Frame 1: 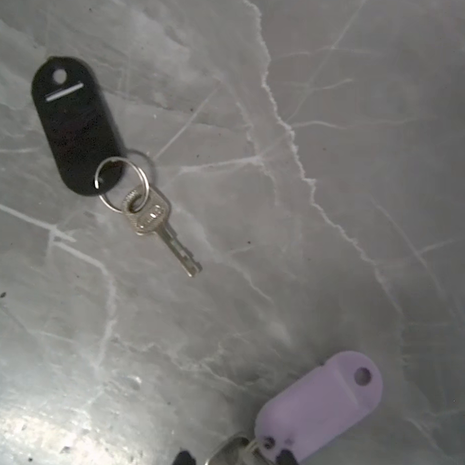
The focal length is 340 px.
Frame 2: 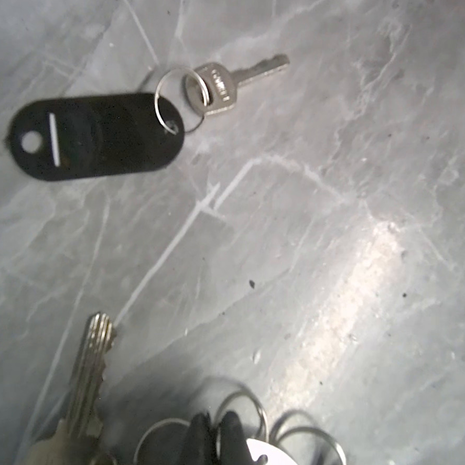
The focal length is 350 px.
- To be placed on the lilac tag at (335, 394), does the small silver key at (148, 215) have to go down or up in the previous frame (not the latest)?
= down
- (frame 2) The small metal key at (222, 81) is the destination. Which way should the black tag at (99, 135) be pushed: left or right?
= right
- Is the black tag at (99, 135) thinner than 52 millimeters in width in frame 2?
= Yes.
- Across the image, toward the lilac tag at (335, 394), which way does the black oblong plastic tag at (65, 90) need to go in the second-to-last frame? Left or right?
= right
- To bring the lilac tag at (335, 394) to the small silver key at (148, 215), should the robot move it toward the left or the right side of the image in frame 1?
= left
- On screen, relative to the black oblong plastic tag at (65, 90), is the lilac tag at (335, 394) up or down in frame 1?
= down
